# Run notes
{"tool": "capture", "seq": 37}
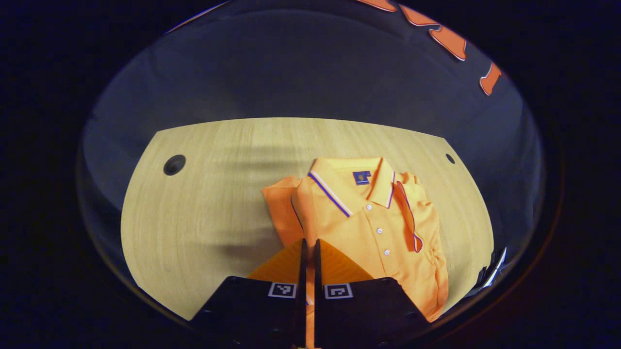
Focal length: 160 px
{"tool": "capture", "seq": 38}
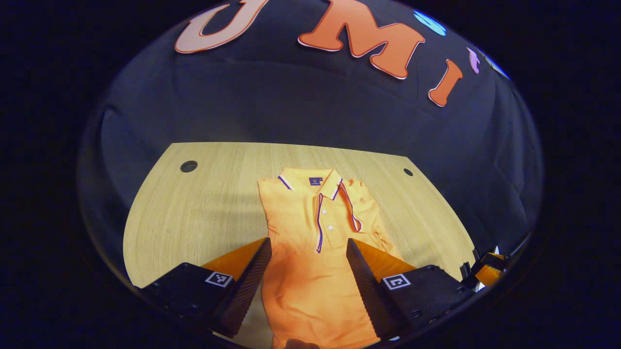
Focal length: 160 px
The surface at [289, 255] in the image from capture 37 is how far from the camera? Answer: 11.3 centimeters
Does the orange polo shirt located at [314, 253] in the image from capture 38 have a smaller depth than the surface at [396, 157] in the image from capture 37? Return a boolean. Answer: true
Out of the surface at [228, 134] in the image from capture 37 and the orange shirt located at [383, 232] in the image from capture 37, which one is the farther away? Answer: the surface at [228, 134] in the image from capture 37
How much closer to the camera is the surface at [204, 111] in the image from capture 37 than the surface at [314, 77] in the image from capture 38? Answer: 8.8 centimeters
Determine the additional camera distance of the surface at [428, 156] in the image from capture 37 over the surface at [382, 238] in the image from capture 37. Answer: 16.4 centimeters
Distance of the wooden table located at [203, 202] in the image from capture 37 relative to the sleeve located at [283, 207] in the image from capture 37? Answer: 12.8 centimeters
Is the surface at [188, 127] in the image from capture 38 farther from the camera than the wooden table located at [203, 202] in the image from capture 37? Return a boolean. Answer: true
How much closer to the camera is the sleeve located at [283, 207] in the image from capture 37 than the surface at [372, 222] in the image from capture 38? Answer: 11.7 centimeters
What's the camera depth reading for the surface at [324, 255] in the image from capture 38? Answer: 26.4 centimeters
